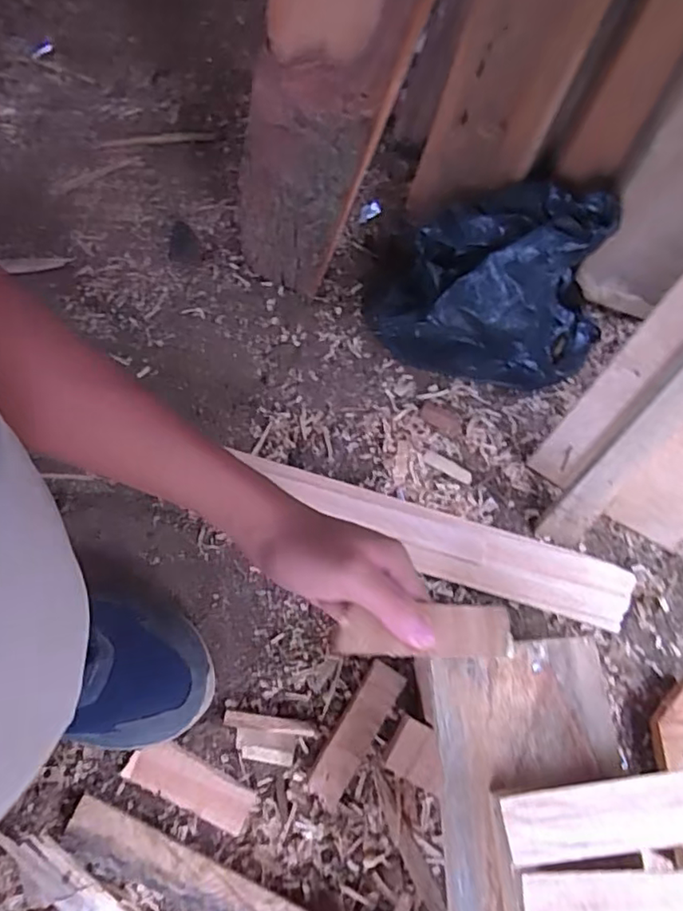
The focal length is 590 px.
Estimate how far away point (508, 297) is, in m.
0.514
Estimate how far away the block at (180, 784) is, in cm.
46.4
